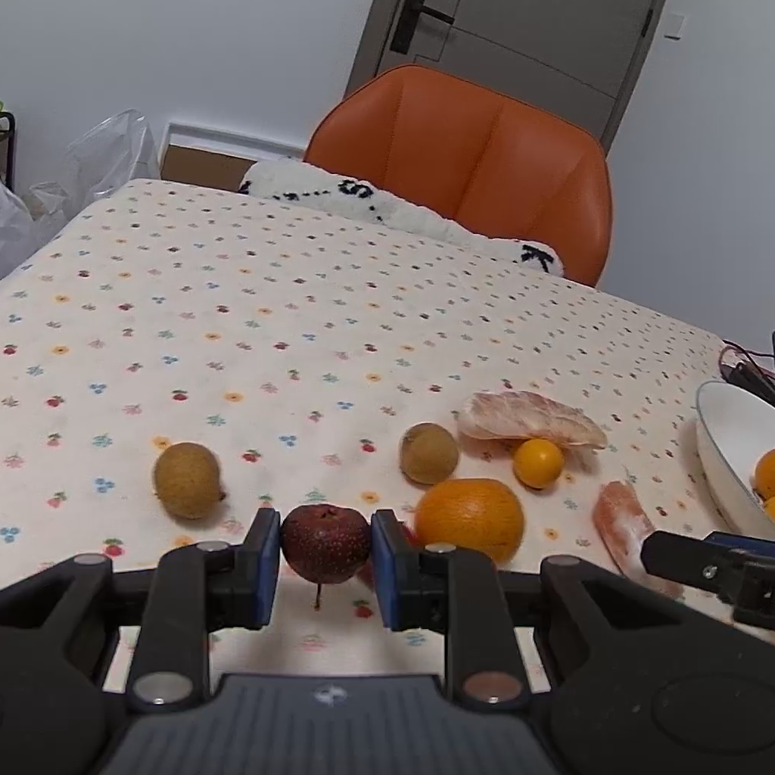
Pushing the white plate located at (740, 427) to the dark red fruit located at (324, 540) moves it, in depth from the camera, closer
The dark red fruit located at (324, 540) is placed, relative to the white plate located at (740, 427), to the left in this shot.
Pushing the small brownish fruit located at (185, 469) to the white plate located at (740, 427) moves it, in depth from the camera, farther
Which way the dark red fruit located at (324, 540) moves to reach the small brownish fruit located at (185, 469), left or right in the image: left.
